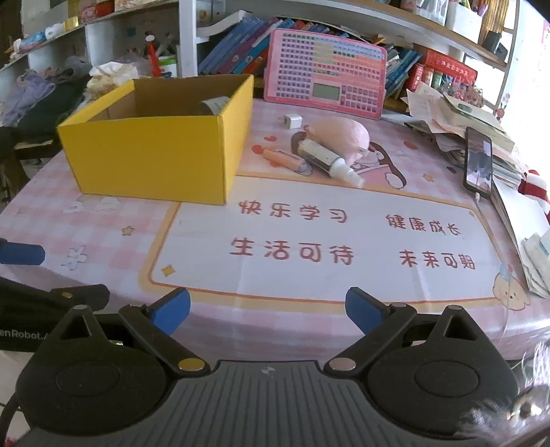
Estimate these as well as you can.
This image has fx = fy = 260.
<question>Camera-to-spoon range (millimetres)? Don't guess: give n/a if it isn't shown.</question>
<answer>n/a</answer>
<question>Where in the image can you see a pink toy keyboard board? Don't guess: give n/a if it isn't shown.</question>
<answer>327,76</answer>
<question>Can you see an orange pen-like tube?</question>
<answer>yes</answer>
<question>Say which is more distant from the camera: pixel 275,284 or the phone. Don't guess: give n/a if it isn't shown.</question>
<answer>the phone</answer>
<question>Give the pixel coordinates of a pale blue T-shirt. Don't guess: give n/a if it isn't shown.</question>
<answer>n/a</answer>
